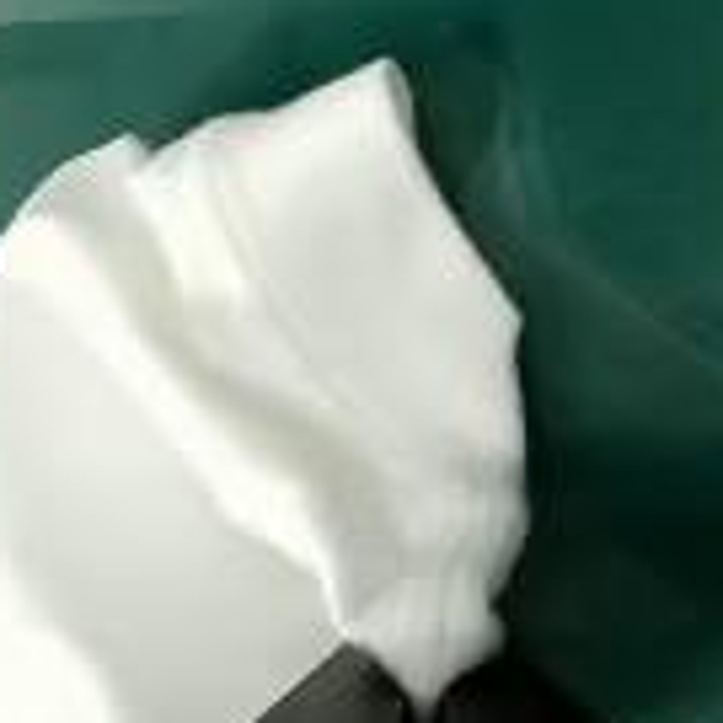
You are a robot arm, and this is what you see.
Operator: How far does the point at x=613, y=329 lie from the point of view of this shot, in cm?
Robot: 15.8
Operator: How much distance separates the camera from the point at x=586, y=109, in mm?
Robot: 154
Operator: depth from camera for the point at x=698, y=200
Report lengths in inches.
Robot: 5.7
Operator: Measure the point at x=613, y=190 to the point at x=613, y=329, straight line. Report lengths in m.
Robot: 0.018
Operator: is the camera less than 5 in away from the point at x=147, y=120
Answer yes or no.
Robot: No.
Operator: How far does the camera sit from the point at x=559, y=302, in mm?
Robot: 163
